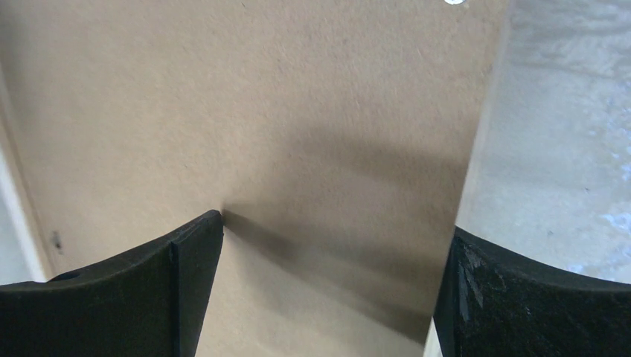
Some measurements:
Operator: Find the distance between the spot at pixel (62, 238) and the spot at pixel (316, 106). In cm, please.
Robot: It's about 25.4 cm.
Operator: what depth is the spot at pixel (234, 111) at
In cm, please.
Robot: 13.7 cm from the camera.
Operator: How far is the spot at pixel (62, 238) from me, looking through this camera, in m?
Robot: Maybe 0.253 m.
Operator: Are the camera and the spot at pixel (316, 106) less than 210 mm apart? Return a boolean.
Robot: True
